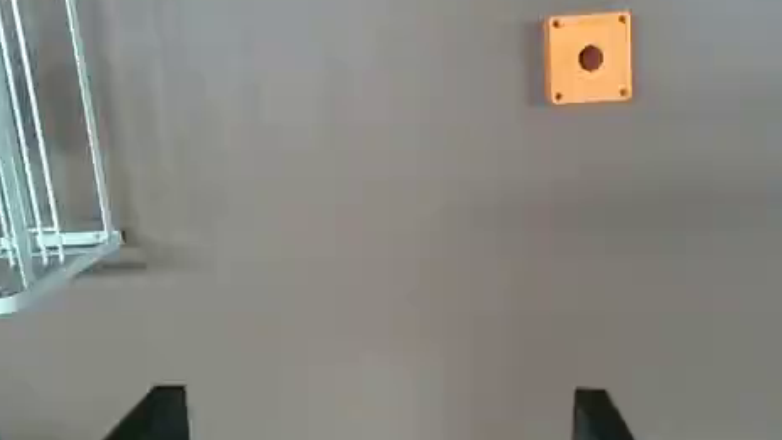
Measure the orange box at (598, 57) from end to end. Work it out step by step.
True size: about 7.6 cm
Opposite edges: (544, 59), (630, 57)
Size in the image = sqrt((630 - 544)^2 + (59 - 57)^2) = 86 px
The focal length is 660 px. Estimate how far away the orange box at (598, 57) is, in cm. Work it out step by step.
Depth = focal length * true size / size in the image = 660 * 7.6 / 86 = 58.3 cm
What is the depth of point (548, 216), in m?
0.637
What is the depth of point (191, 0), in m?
0.604
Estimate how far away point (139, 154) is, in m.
0.634
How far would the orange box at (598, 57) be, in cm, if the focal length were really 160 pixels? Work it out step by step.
Depth = focal length * true size / size in the image = 160 * 7.6 / 86 = 14.1 cm
